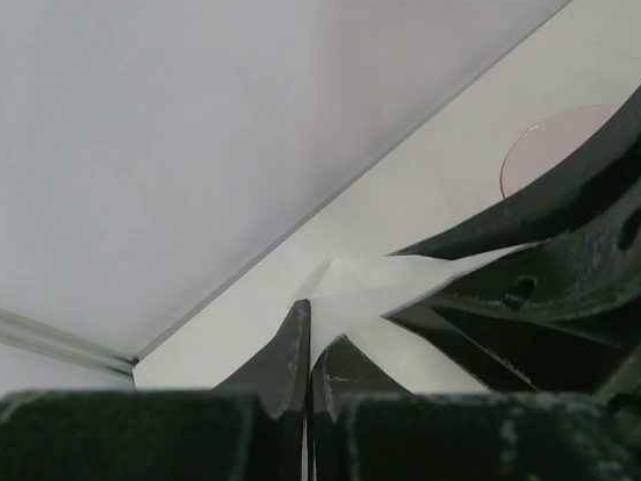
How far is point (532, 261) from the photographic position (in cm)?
11.4

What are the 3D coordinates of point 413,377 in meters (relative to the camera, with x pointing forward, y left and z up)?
(0.534, -0.111, -0.162)

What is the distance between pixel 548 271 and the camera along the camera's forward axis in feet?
0.35

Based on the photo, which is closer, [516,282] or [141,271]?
[516,282]

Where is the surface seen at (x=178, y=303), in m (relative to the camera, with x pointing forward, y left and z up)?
(0.776, 0.245, -0.109)

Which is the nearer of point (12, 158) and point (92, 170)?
point (12, 158)

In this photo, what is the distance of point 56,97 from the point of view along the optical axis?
1.626ft

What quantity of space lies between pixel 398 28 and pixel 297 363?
61.6 centimetres

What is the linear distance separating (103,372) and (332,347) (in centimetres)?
79.0

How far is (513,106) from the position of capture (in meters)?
0.65

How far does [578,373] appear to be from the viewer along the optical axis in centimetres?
11.6

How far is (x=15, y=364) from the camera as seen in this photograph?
63.6 cm

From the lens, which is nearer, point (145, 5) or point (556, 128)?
point (556, 128)

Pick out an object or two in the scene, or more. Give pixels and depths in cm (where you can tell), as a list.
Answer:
- coffee filter (376,288)
- dripper (552,150): 36.5 cm

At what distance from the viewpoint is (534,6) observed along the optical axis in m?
0.68

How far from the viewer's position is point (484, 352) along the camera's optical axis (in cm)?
13.9

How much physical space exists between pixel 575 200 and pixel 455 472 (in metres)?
0.10

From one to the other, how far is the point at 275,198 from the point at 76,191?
0.28 m
